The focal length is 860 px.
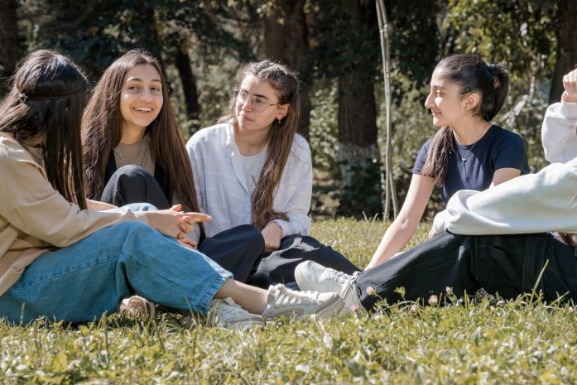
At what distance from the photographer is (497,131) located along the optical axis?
4.57m

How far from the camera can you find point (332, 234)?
719 cm

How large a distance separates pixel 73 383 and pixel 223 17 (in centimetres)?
1487

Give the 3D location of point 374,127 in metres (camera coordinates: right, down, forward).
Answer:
(1.34, -1.00, 13.32)

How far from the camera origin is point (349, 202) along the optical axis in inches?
496

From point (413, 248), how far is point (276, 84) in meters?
1.53

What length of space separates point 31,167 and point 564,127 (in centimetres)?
261

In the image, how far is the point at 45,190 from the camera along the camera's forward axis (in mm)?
3669

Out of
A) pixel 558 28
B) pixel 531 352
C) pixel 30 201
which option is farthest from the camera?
pixel 558 28

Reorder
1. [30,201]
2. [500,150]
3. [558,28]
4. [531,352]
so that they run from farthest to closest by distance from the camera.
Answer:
1. [558,28]
2. [500,150]
3. [30,201]
4. [531,352]

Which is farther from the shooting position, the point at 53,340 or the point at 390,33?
the point at 390,33

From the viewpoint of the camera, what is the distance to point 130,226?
3.77 m

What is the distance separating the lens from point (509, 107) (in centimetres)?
1705

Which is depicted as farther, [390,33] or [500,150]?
[390,33]

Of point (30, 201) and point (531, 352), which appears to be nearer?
point (531, 352)

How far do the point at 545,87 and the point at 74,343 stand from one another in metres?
15.4

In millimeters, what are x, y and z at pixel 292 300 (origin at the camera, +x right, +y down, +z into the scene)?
(19, 482, 3857)

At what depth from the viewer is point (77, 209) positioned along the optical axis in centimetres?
379

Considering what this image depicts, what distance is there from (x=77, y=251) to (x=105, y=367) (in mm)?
898

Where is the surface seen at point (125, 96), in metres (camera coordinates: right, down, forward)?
(-0.91, -0.54, 4.83)

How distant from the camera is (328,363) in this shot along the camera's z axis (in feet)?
9.61

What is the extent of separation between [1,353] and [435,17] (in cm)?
1090

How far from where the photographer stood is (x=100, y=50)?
12.7 meters
